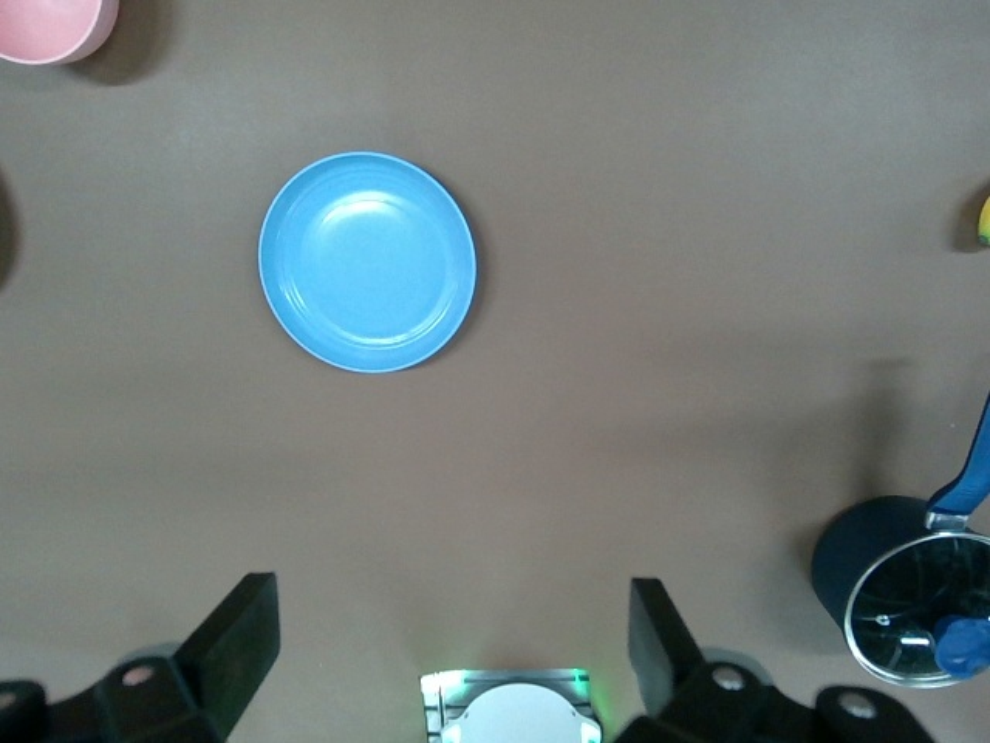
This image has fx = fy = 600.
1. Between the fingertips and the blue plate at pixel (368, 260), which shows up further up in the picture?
the blue plate at pixel (368, 260)
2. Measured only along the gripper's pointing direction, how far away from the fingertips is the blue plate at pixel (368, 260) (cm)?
41.5 centimeters
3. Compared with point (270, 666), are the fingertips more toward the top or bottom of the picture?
top
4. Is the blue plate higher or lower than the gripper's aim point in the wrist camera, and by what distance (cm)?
11.9 centimeters up
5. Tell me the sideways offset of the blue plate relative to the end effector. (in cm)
10.7 centimeters left
